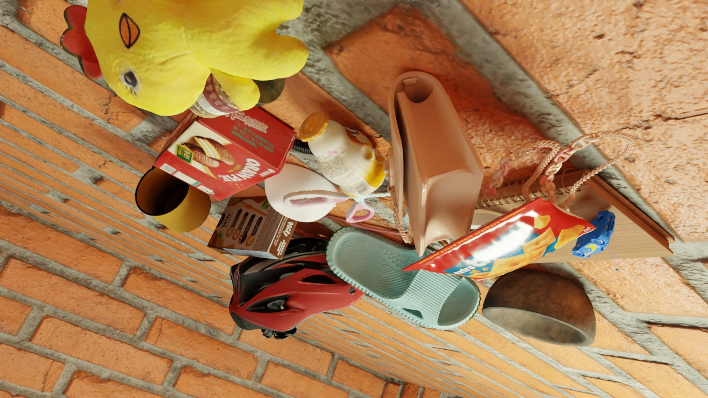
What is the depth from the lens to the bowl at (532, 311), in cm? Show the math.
Edges: (486, 295), (596, 325)
Actual size across the view ≈ 17.3 cm
Size in the image = √((596 − 486)² + (325 − 295)²) = 114 px
Focal length ≈ 510 px
Distance = focal length × actual size / size in the image = 510 × 17.3 / 114 = 77.4 cm
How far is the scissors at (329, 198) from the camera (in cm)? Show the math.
Edges: (289, 193), (389, 195)
Actual size across the view ≈ 13.1 cm
Size in the image = √((389 − 289)² + (195 − 193)²) = 100 px
Distance = focal length × actual size / size in the image = 510 × 13.1 / 100 = 66.8 cm
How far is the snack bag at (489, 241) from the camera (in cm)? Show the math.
Edges: (403, 269), (594, 227)
Actual size across the view ≈ 17.5 cm
Size in the image = √((594 − 403)² + (269 − 227)²) = 196 px
Distance = focal length × actual size / size in the image = 510 × 17.5 / 196 = 45.5 cm
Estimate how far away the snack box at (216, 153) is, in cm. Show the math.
Edges: (180, 122), (279, 173)
Actual size across the view ≈ 14.8 cm
Size in the image = √((279 − 180)² + (173 − 122)²) = 111 px
Distance = focal length × actual size / size in the image = 510 × 14.8 / 111 = 68.0 cm
